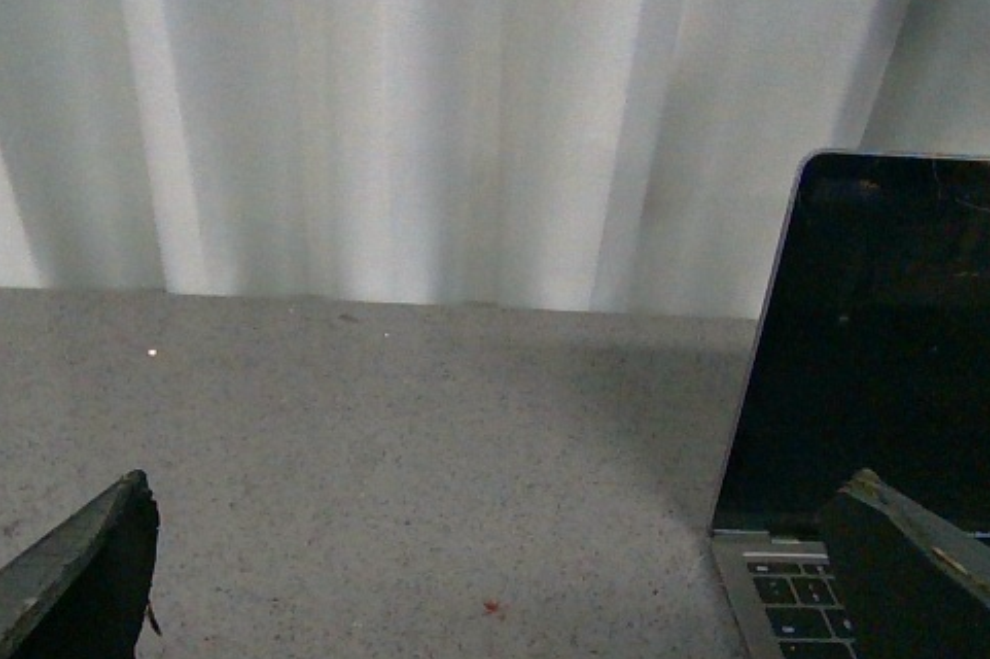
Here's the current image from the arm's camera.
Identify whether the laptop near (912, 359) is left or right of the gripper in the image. right
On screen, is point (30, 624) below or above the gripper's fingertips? below
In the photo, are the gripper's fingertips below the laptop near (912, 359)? yes
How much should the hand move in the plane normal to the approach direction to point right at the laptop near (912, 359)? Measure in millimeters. 221 mm right / 132 mm down
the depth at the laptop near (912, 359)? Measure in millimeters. 378 mm
